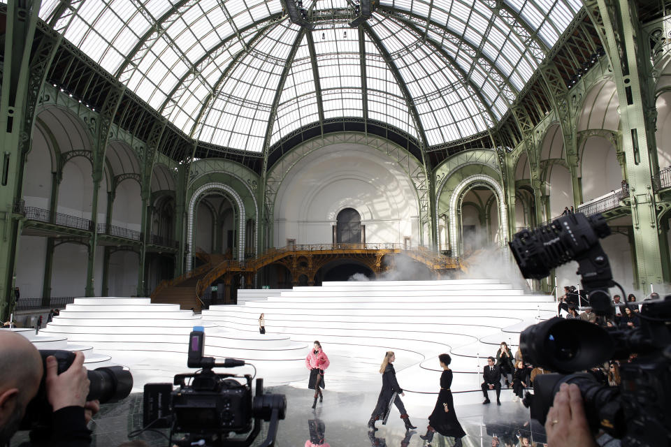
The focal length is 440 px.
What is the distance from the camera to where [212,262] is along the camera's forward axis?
4075cm

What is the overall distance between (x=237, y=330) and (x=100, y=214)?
21222mm

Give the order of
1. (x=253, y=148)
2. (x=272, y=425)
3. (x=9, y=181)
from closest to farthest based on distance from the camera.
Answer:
(x=272, y=425)
(x=9, y=181)
(x=253, y=148)

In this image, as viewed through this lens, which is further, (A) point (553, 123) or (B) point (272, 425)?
(A) point (553, 123)

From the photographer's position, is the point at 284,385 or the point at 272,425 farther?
the point at 284,385

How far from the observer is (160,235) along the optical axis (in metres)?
42.4

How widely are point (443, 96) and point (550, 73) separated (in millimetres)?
13260

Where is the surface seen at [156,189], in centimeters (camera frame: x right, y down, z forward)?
(-1630, -308, 4022)

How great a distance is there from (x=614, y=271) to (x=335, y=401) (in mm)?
24191

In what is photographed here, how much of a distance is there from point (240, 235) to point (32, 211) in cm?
1723

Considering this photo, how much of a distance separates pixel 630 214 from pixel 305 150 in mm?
31193

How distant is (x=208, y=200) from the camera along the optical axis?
153 ft

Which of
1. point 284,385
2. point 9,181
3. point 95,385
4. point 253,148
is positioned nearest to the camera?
point 95,385

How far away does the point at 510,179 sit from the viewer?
116ft

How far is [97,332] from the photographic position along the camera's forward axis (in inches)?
808

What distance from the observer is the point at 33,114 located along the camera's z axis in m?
21.8

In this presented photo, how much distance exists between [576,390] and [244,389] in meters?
2.03

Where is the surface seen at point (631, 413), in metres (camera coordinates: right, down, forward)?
(1.21, 0.77, 1.81)

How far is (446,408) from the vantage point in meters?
7.37

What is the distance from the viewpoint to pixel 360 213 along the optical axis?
45.9 m

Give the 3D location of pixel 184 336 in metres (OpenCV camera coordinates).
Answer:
(-6.67, 4.98, 19.50)

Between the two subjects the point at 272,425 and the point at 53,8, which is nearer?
the point at 272,425

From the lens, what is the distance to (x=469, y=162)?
39656mm
